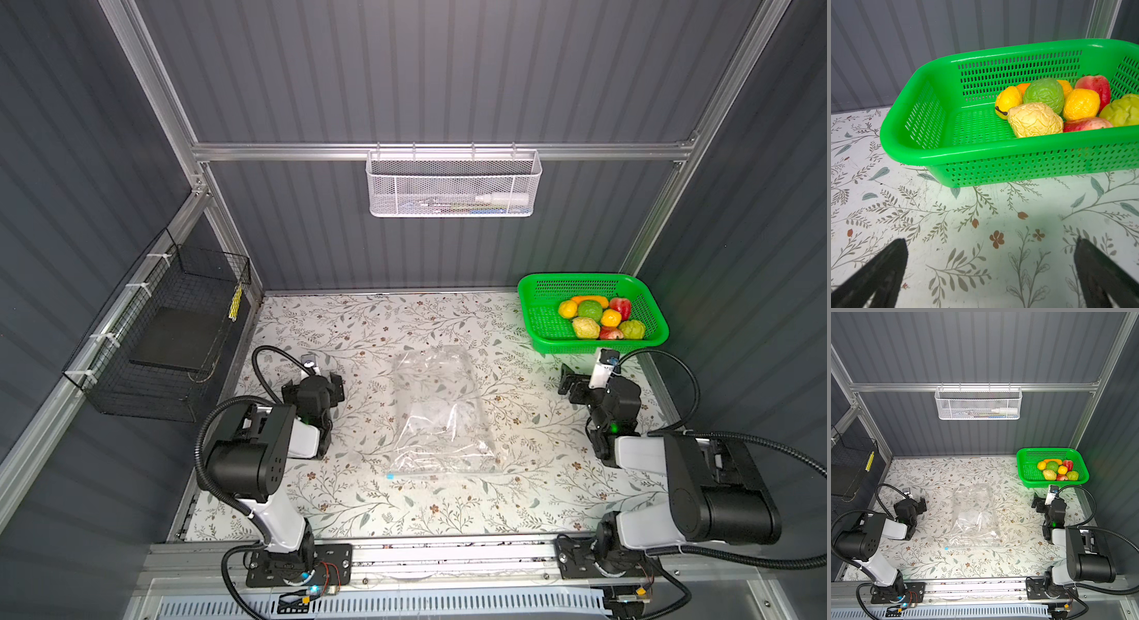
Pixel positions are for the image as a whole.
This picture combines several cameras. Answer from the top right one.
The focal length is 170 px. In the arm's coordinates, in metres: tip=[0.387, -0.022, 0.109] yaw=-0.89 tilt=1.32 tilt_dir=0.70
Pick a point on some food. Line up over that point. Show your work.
Food: at (1081, 104)
Going straight down, the gripper lands at: (996, 293)
Offset right in the picture: about 0.142 m
Offset up in the picture: about 0.207 m
Picture right, in the arm's axes = (cos(yaw), sin(yaw)) = (cos(-0.89), sin(-0.89)) = (0.629, -0.777)
Picture up, in the arm's axes = (-sin(yaw), cos(yaw)) = (0.777, 0.629)
Move = offset right * picture right + offset up * picture up = 0.142 * (0.629, -0.777) + 0.207 * (0.777, 0.629) = (0.250, 0.020) m
Target = tip + move = (0.387, -0.022) + (0.250, 0.020) = (0.637, -0.002) m
Length of the move = sqrt(0.250^2 + 0.020^2) = 0.251 m
Already lined up (within 0.02 m)? 0.251 >= 0.02, so no
